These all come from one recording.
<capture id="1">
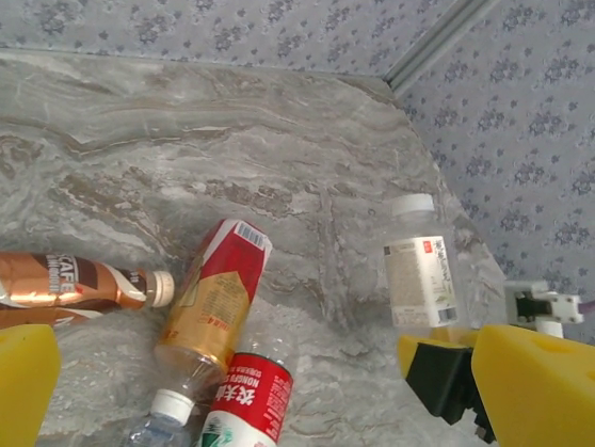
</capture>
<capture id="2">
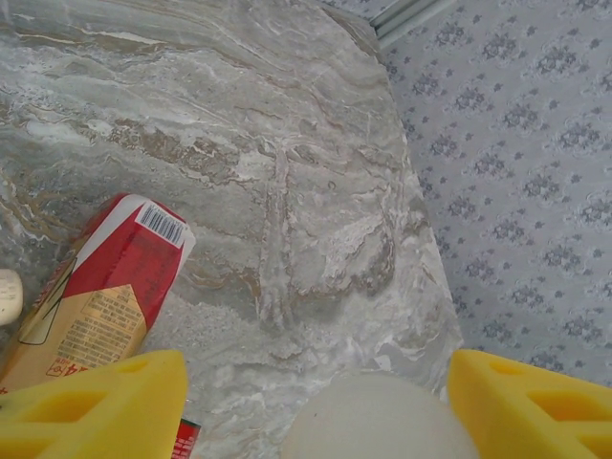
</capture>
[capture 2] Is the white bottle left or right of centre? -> Left.
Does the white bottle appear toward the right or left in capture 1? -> Right.
